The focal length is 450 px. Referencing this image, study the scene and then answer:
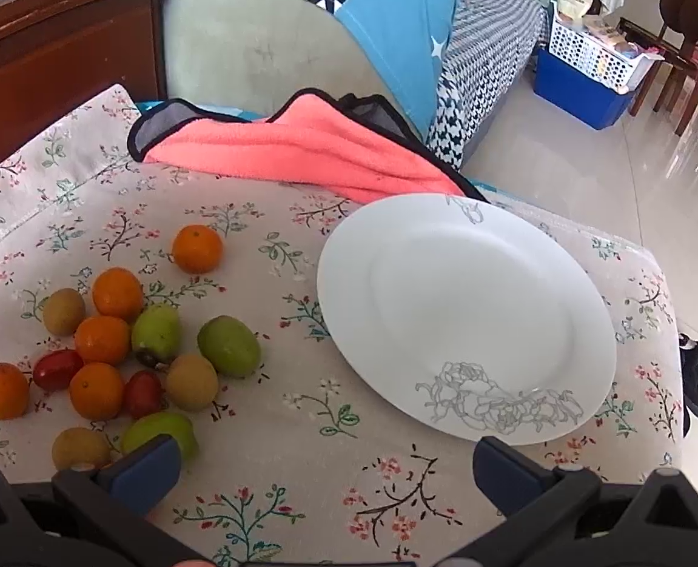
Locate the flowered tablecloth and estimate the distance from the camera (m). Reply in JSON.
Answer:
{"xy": [308, 507], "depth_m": 0.189}

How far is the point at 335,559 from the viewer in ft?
0.569

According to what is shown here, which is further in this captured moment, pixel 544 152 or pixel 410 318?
pixel 544 152

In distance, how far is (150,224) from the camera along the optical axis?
0.309 m

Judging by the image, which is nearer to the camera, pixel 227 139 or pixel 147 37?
pixel 227 139

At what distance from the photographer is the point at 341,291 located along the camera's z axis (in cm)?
26.9

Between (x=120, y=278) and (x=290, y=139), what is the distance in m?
0.187

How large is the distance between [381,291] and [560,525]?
0.222m

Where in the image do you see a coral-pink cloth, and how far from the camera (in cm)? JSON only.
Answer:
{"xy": [296, 156], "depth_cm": 36.1}

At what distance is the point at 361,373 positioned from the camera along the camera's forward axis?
0.229 meters

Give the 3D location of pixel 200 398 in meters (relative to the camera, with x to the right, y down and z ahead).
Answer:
(-0.072, 0.055, 0.205)

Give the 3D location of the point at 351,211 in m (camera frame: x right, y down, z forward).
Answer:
(0.002, -0.056, 0.348)

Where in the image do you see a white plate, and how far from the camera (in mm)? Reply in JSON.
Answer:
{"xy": [465, 313], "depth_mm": 282}

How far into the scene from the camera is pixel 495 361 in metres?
0.258

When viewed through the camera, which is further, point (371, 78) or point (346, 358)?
point (371, 78)

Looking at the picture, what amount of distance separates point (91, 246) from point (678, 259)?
1.286 metres

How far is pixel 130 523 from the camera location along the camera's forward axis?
0.061m

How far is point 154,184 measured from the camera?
34.7 centimetres

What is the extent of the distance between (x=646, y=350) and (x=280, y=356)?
27.1 centimetres

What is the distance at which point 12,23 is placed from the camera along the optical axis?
243mm
